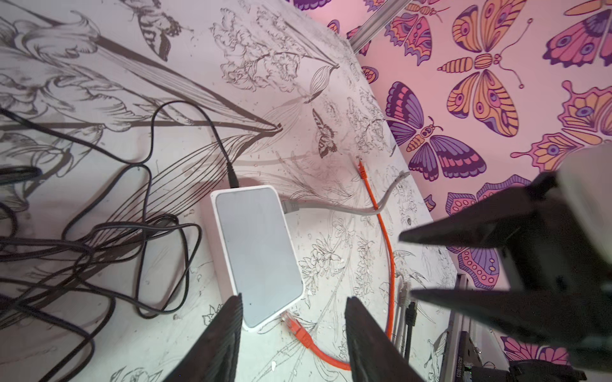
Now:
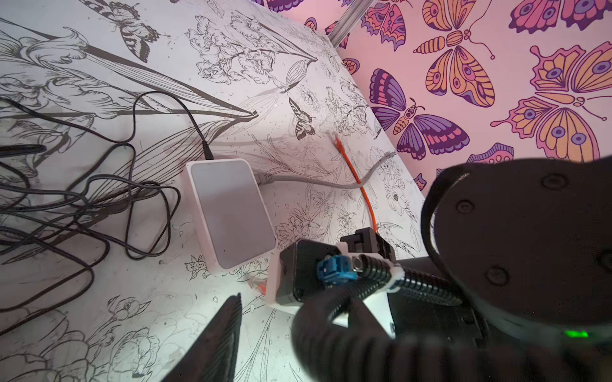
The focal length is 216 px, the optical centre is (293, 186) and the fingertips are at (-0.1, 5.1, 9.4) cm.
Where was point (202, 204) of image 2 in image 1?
[227, 246]
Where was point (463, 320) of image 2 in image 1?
out of view
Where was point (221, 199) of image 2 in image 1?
[248, 237]
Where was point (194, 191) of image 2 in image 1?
[219, 229]
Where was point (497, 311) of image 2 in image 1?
out of view
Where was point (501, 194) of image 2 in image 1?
out of view
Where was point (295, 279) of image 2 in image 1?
out of view
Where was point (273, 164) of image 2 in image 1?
[296, 186]
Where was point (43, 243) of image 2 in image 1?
[33, 311]
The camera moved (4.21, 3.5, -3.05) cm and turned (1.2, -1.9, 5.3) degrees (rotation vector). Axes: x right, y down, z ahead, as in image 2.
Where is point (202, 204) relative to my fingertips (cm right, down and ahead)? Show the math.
Same point in image 1: (227, 246)
Lens distortion: small
Corrected for the turn = (227, 246) rotated by (-1.2, 1.9, -5.3) degrees = (240, 256)
Disparity in y = 256 − 204 = 52 px
Pixels from centre = 256 − 186 = 70 px
Depth = (focal length × move down − pixels from centre × move ahead) ÷ disparity = (216 × 3.5 − 70 × (-3.05)) ÷ 52 = (756 − (-213.5)) ÷ 52 = 969.5 ÷ 52 = 18.6 cm
Right of the camera = (x − centre x) × depth ÷ focal length = (202 − 293) × 18.6 ÷ 216 = -7.8 cm
Down from the camera = (y − centre y) × depth ÷ focal length = (204 − 186) × 18.6 ÷ 216 = 1.6 cm
From the fingertips = (right, down, depth) − fingertips = (-7.8, 1.6, 18.6) − (-0.1, 5.1, 9.4) = (-7.7, -3.5, 9.2) cm
Is that point where the fingertips would close? no
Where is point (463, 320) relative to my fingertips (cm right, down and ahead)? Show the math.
Same point in image 1: out of view, so can't triangulate
Depth by eye ≈ 13.3 cm
Right of the camera ≈ 10.5 cm
Down from the camera ≈ 7.7 cm
From the fingertips = (right, down, depth) − fingertips = (10.5, 7.7, 13.3) − (-0.1, 5.1, 9.4) = (10.6, 2.6, 3.9) cm
Is that point where the fingertips would close? no
